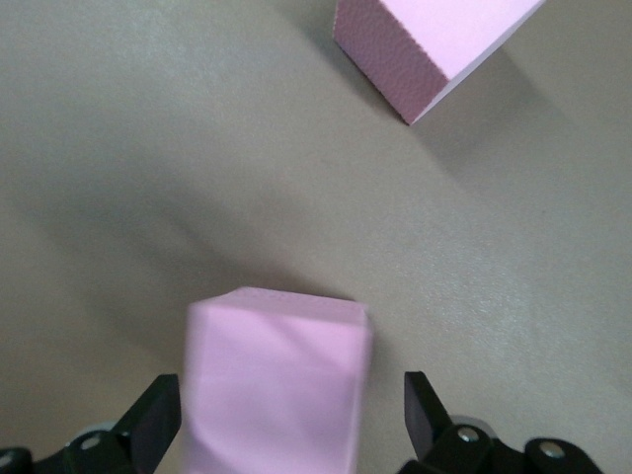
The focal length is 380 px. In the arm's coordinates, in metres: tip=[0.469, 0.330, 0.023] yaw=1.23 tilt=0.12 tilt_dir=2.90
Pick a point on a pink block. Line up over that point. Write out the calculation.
Pink block: pixel (276, 380)
Where the gripper would land: (293, 377)
Offset right in the image ≈ -0.003 m
Offset up in the image ≈ 0.012 m
Image right, in the arm's axes = (cos(yaw), sin(yaw)) = (cos(1.23), sin(1.23)) = (0.334, 0.942)
Image up, in the arm's axes = (-sin(yaw), cos(yaw)) = (-0.942, 0.334)
Move = offset right · image right + offset up · image up = -0.003 · (0.334, 0.942) + 0.012 · (-0.942, 0.334) = (-0.012, 0.001) m
Goal = tip + move = (0.469, 0.330) + (-0.012, 0.001) = (0.457, 0.331) m
Length of the move = √((-0.012)² + 0.001²) = 0.012 m
Lined up to begin with (within 0.02 m)? 0.012 < 0.02, so yes
